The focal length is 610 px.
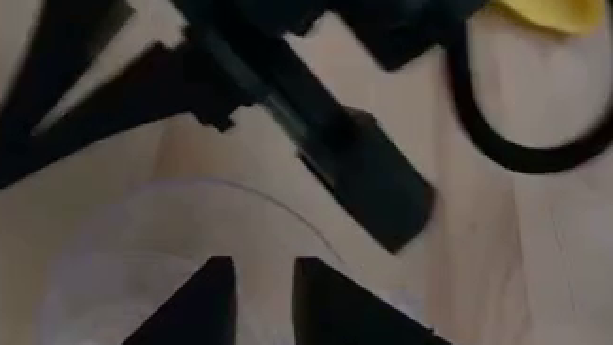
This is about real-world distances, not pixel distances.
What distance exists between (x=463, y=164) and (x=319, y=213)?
0.327 ft

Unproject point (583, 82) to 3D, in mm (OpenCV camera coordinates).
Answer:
(177, -59, 427)

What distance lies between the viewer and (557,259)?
13.01 inches

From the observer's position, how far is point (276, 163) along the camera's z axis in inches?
10.18

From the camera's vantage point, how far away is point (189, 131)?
0.793 ft

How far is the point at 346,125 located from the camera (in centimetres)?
16.7

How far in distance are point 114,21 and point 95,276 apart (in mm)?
86

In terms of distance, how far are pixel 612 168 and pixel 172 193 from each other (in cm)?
28.8

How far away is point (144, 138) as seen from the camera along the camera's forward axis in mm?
229

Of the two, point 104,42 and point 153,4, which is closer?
point 104,42

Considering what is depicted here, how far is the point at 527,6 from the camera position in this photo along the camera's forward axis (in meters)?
0.419

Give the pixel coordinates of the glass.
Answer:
(99,285)

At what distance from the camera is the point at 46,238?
19.2 centimetres

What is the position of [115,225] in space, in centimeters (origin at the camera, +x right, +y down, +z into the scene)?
(-6.7, 1.9, 20.8)

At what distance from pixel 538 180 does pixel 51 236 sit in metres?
0.263

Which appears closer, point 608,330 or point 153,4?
point 153,4

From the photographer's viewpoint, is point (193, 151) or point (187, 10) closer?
point (187, 10)

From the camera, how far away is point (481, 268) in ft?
0.975
